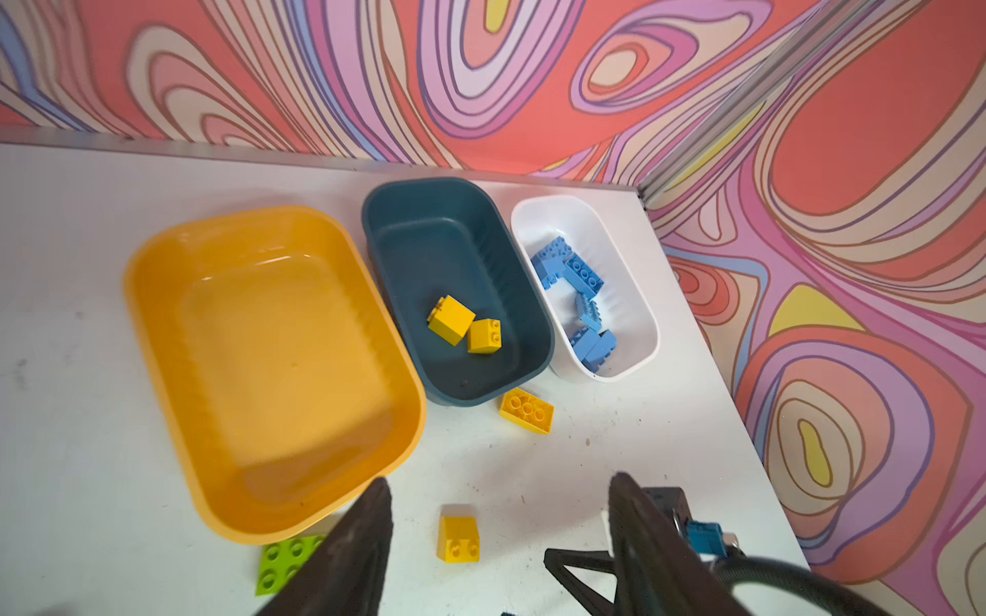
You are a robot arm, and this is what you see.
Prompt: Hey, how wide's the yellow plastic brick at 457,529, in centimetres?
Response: about 3.7 centimetres

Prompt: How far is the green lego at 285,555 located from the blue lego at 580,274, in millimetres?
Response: about 434 millimetres

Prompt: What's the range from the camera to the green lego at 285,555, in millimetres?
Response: about 263 millimetres

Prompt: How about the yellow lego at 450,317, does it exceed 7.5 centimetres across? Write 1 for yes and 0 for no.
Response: 0

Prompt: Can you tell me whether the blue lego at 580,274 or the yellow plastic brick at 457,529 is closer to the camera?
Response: the yellow plastic brick

